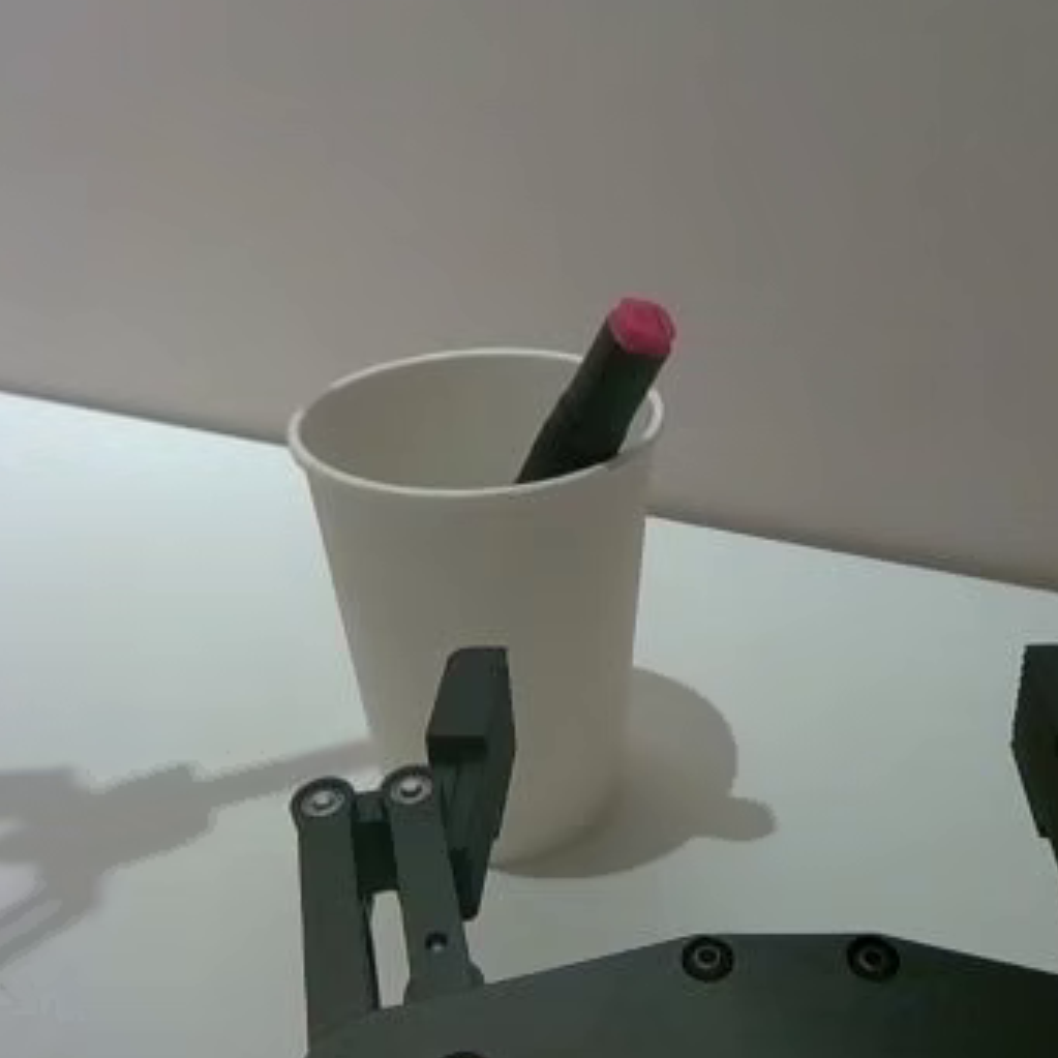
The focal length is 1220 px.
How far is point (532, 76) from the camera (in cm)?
43.7
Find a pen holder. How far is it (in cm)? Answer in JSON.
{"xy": [451, 553], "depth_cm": 26.2}
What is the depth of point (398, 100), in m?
0.460
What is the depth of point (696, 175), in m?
0.428
